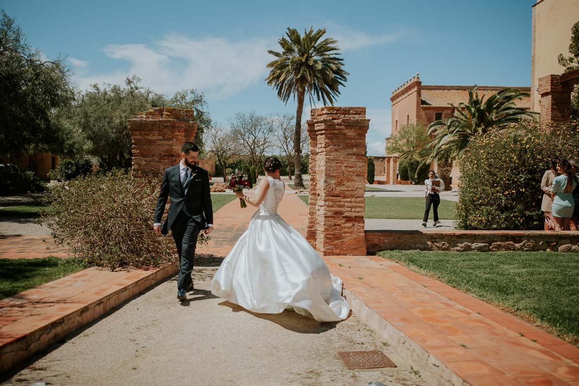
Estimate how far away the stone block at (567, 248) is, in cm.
772.3
